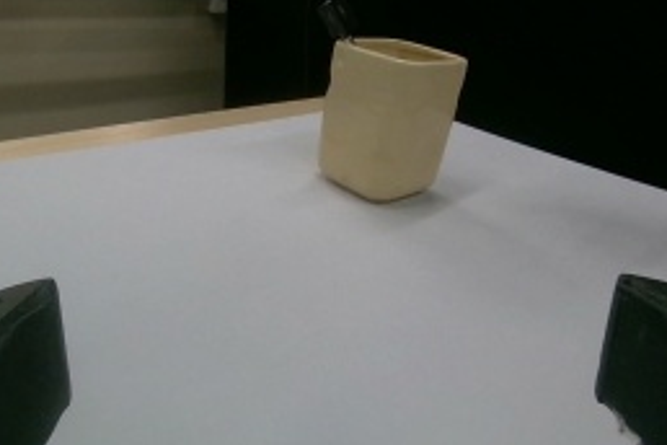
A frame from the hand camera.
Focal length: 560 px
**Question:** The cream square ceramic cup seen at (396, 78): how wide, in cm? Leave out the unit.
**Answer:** 10.1

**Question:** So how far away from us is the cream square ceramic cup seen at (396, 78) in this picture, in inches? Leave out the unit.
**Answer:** 15.3

